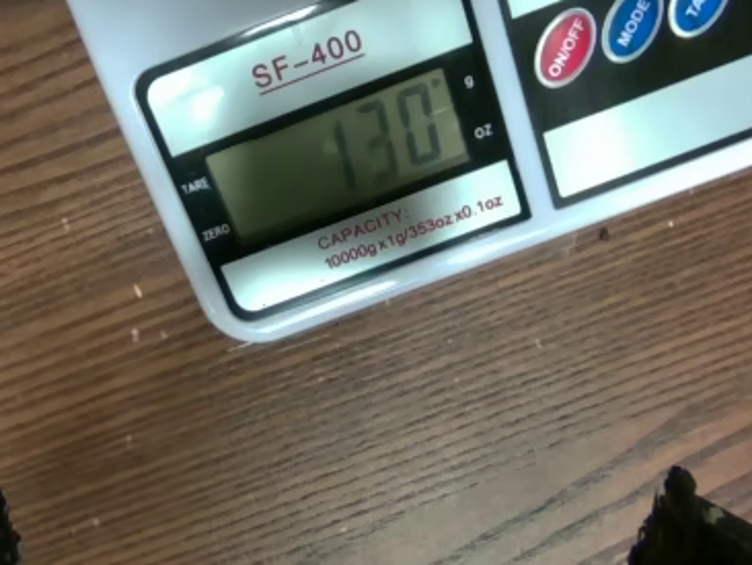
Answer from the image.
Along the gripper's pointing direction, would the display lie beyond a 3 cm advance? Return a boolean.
True
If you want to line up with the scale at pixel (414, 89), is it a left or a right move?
right
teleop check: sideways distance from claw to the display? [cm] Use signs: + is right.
-0.4
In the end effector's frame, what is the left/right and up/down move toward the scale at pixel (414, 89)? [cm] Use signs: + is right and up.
(1.5, 4.9)
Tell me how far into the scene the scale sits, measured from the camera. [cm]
13.5
